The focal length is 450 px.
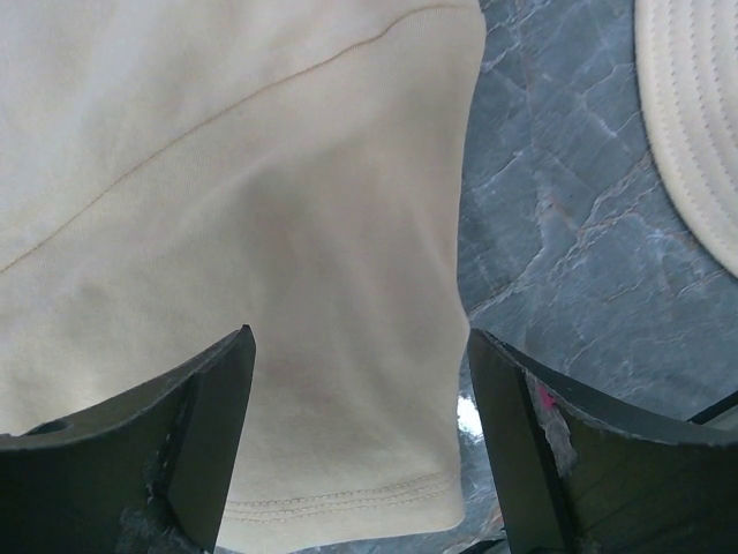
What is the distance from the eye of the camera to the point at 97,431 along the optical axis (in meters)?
0.07

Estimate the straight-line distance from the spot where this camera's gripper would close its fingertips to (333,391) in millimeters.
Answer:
36

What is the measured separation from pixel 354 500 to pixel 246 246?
100mm

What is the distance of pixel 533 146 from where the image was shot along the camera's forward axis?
0.17m

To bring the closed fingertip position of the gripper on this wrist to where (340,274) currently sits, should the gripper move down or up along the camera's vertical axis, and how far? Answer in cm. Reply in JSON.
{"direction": "up", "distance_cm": 2.2}

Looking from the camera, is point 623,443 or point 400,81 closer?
point 623,443

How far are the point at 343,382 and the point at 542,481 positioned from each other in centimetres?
9.6

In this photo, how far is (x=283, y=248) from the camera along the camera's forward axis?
6.55 inches

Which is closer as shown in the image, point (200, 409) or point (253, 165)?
point (200, 409)

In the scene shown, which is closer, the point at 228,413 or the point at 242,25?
the point at 228,413

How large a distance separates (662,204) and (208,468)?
0.19 meters

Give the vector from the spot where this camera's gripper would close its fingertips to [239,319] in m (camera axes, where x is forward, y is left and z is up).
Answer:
(0.018, 0.045, 0.006)

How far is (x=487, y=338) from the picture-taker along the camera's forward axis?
13.2 centimetres

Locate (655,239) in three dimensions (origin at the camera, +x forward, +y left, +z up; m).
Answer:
(0.181, -0.117, 0.016)

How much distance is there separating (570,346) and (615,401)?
0.10 metres

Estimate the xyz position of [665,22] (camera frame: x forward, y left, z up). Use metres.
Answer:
(0.168, -0.113, 0.096)

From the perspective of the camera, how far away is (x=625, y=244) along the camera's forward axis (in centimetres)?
18.0

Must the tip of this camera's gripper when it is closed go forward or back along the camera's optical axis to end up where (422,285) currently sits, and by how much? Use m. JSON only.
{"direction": "forward", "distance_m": 0.025}

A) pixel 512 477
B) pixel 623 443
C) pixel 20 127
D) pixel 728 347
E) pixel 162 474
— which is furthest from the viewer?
pixel 728 347

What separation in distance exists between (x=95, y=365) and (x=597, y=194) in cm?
20.0

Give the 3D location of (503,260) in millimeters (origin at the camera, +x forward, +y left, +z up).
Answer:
(176, -53, 7)

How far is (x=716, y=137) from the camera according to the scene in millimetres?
168

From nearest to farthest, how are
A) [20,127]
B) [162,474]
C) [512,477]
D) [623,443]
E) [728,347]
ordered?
[623,443] → [162,474] → [512,477] → [20,127] → [728,347]

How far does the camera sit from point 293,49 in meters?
0.16

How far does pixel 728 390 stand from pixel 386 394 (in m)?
0.15

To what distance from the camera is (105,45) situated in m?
0.15

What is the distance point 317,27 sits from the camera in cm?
16.0
